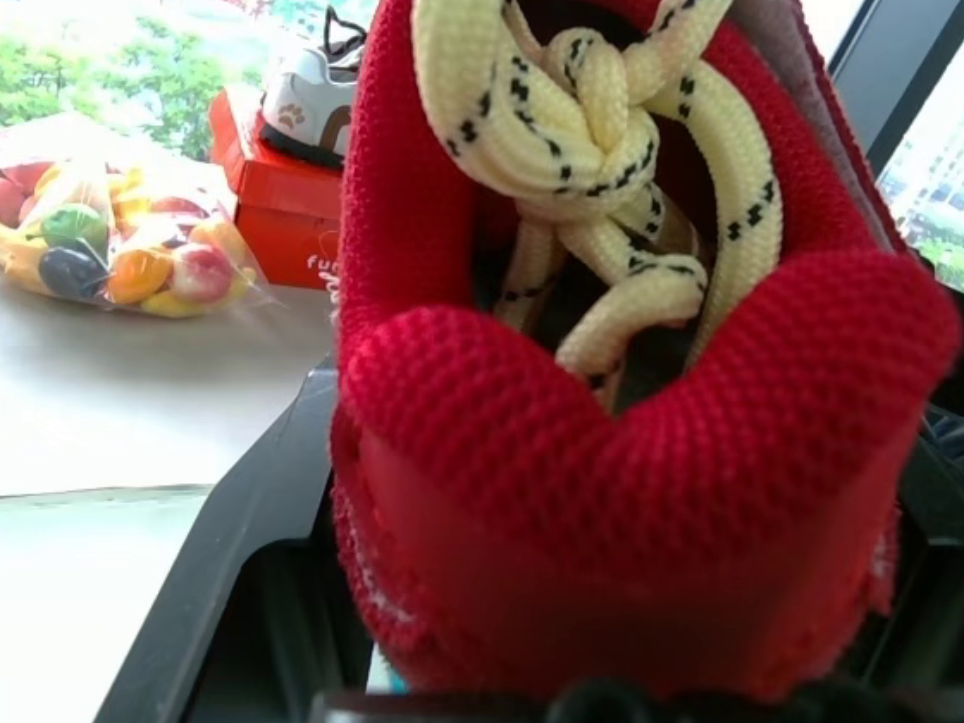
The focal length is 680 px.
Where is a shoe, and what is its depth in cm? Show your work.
Position in the image: (620, 424)
Edge pixels: (334, 297), (952, 305)
Size in the image = sqrt((952 - 334)^2 + (305 - 297)^2) = 618 px
Real size: about 5.4 cm
Depth = focal length * real size / size in the image = 680 * 5.4 / 618 = 5.9 cm
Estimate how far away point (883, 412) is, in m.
0.054
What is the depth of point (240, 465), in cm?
7.0
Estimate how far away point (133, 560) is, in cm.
25.3
